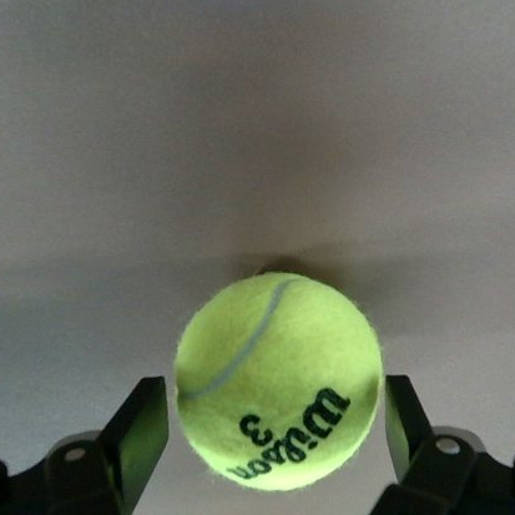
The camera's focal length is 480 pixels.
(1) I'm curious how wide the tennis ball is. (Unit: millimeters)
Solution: ~62 mm
